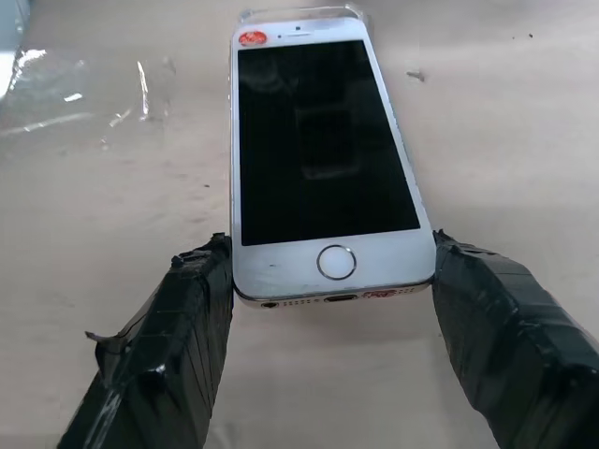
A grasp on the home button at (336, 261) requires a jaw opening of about 0.4 inches.
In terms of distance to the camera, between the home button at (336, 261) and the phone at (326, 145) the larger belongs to the phone.
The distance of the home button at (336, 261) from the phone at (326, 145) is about 1.6 inches.
